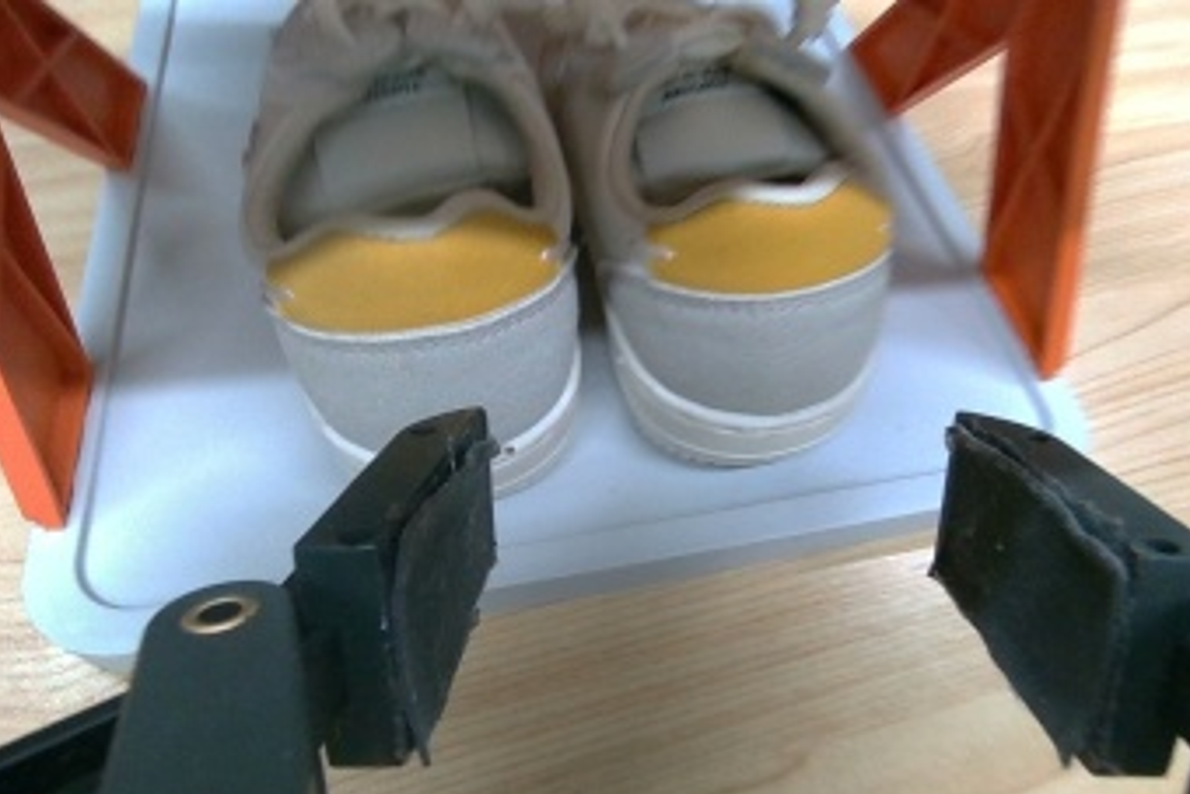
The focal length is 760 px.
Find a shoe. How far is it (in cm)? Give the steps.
Location: (404, 236)
Edge pixels: (255, 253), (569, 238)
Size in pixels = √((569 − 255)² + (253 − 238)²) = 314 px
Physical size ≈ 5.3 cm
Depth = focal length × physical size / size in pixels = 760 × 5.3 / 314 = 12.8 cm
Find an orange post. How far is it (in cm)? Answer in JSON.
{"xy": [1, 50], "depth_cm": 16.2}
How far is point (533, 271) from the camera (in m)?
0.130
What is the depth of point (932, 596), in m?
0.175
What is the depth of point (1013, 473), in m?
0.086
